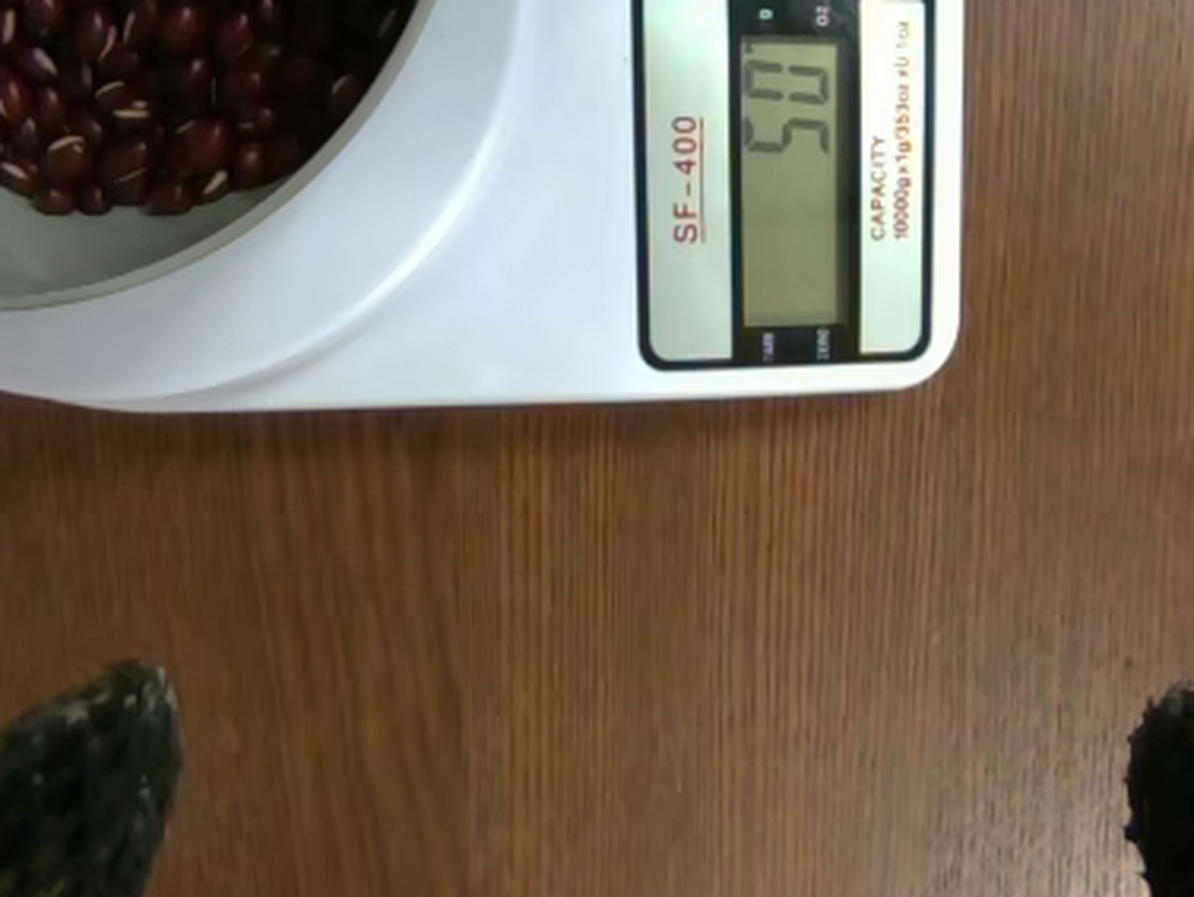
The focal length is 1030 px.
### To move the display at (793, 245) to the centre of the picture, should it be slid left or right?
Left

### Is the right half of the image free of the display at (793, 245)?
No

